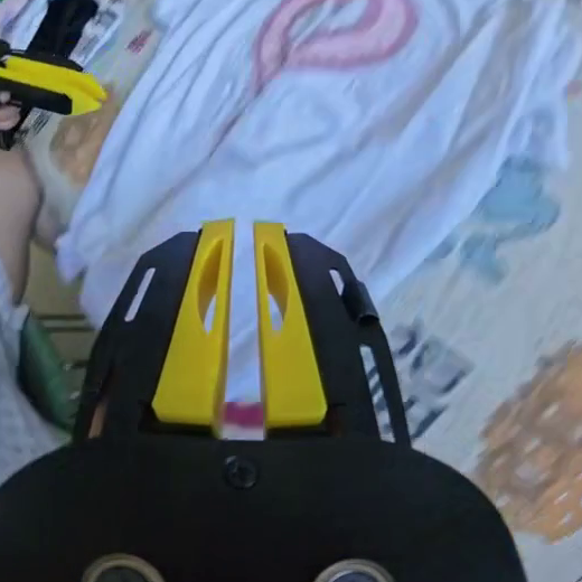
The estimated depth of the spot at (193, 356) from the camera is 7.2 centimetres.
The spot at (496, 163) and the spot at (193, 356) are 28.6 centimetres apart.
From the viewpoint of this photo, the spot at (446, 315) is 23.9 centimetres away.
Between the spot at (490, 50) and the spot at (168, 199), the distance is 38.8 centimetres.
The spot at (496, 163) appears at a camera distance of 23.2 centimetres.
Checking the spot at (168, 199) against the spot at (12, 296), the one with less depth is the spot at (168, 199).
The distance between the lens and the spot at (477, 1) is 23.7 centimetres.
